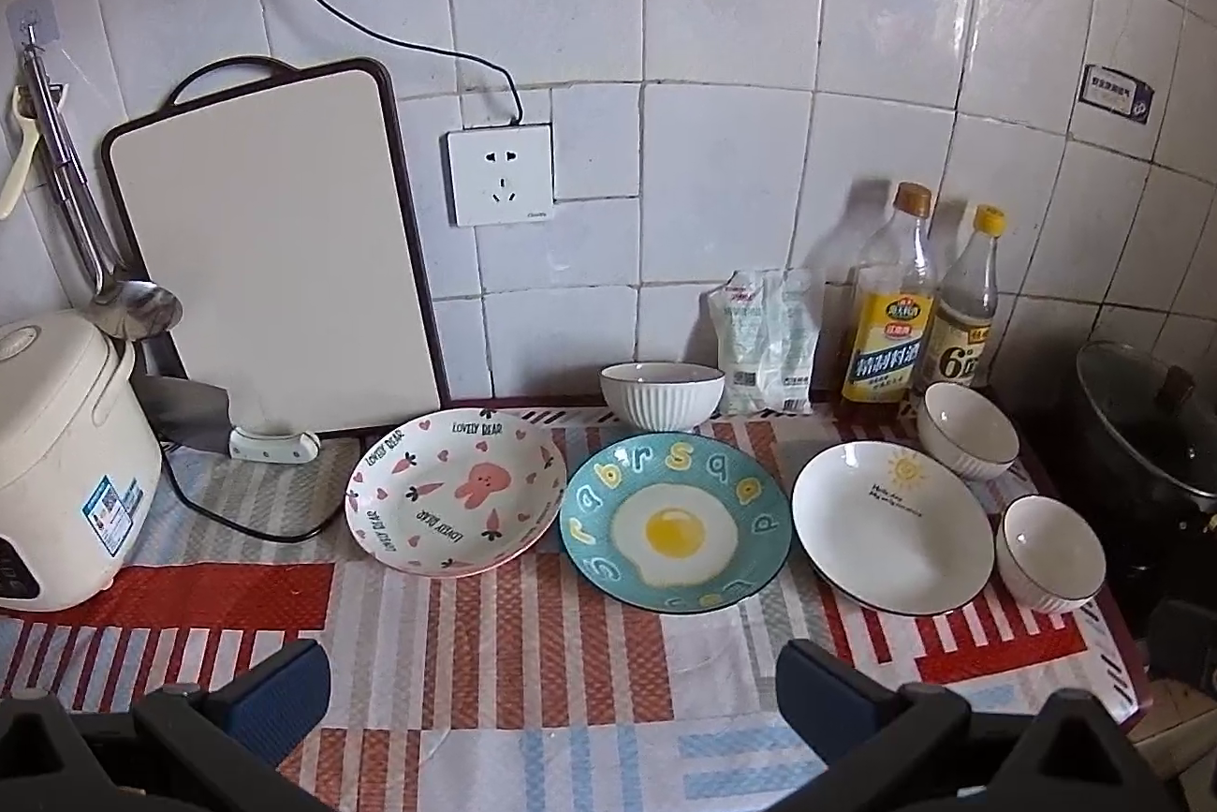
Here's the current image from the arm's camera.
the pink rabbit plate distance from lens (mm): 649
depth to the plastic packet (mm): 654
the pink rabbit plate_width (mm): 199
